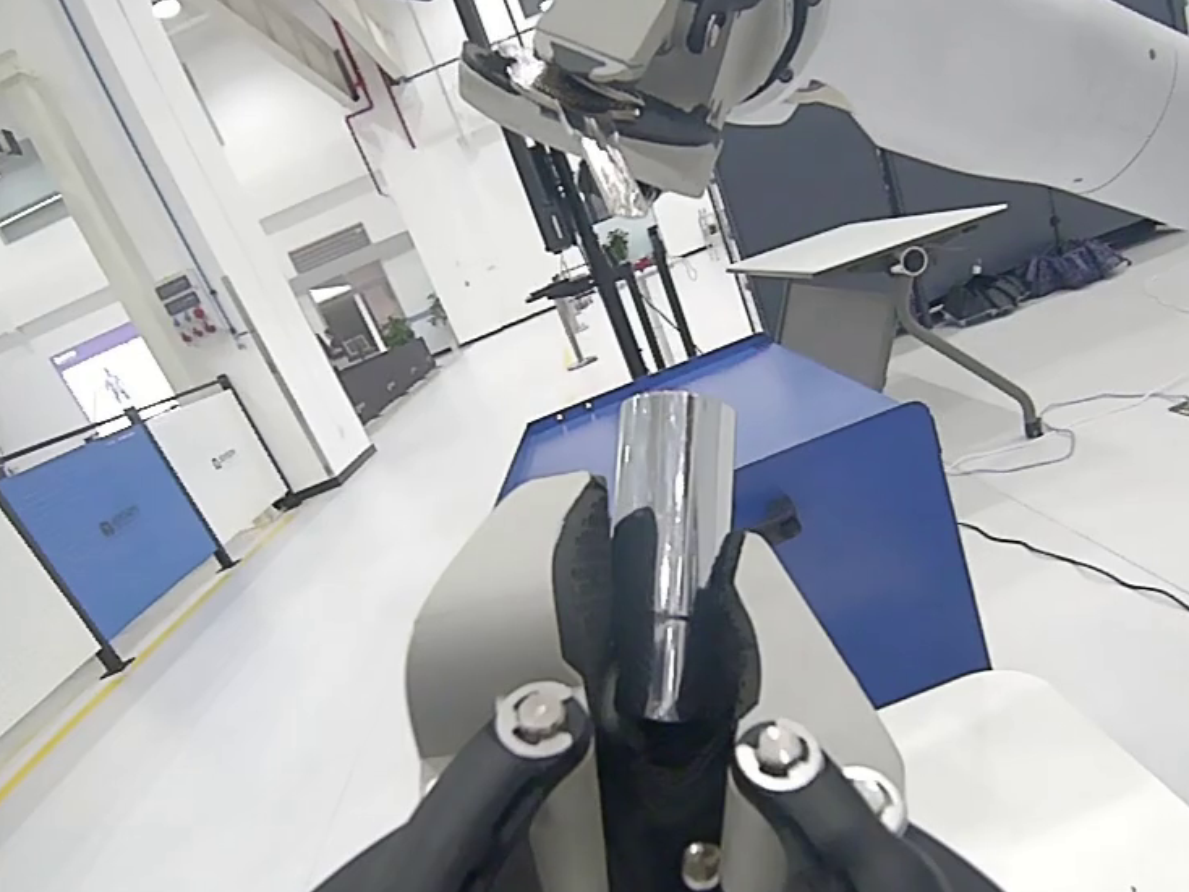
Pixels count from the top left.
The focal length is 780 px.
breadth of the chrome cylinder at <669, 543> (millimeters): 16
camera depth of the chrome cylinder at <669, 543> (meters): 0.120
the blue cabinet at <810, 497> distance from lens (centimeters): 64.1
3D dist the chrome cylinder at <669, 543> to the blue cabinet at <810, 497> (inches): 21.1
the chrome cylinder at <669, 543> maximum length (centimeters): 5.2
